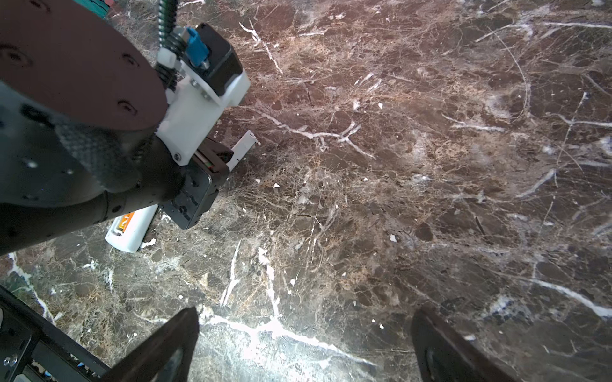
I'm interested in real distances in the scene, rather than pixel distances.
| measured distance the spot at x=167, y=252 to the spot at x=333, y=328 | 0.23 m. |
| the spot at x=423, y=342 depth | 0.08 m. |
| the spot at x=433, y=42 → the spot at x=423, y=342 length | 0.34 m. |
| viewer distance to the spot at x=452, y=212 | 0.22 m. |
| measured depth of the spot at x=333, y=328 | 0.21 m. |
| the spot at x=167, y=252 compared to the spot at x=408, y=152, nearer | The spot at x=408, y=152. |
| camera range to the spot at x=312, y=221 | 0.25 m. |
